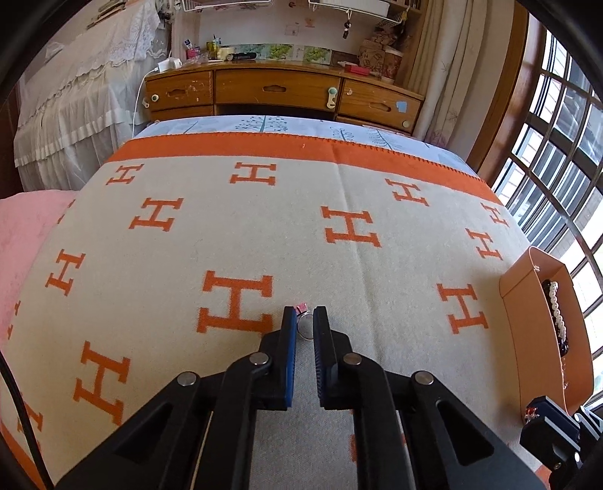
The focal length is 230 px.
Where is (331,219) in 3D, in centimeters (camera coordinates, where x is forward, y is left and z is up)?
(19.5, -2.6, 3.1)

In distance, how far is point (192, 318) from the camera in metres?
0.13

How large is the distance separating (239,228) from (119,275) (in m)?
0.10

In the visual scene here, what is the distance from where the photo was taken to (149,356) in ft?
0.35

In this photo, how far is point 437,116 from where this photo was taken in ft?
2.30

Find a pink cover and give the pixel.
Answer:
(26, 234)

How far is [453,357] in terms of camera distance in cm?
12.4

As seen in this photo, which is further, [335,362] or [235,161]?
[235,161]

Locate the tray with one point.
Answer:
[528,320]

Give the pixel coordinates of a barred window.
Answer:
[558,158]

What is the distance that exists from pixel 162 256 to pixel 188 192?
7.8 cm

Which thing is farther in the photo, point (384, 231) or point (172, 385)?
point (384, 231)

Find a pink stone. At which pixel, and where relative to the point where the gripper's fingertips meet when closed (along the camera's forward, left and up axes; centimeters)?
(302, 308), offset (0.8, -0.2, 0.3)

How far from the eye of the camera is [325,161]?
26.1cm

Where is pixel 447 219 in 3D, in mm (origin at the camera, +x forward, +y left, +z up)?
(223, -167, 42)

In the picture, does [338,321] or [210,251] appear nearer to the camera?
[338,321]

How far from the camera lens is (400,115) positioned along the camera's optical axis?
29.64 inches

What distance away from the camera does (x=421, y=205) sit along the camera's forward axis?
0.754 ft

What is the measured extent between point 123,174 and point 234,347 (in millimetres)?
261

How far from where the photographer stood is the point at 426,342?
13.1 centimetres

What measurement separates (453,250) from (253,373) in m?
0.21
